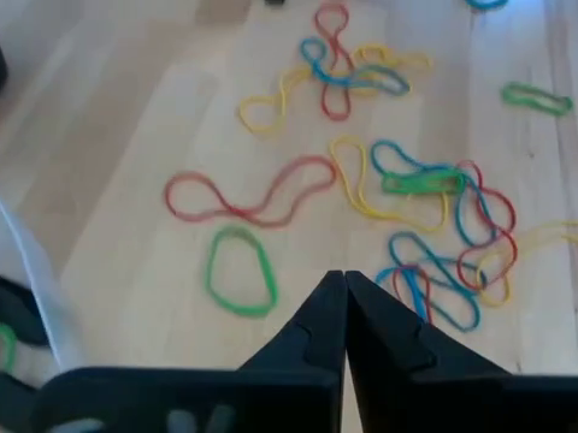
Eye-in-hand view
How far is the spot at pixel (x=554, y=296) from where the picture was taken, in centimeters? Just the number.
30.5
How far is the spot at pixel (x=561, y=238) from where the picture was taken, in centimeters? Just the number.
32.9
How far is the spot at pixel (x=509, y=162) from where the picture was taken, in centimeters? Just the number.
35.7
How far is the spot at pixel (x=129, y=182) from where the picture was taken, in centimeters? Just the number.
29.5
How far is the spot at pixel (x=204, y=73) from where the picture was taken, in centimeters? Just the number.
34.9
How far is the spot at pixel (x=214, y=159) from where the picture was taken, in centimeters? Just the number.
31.3
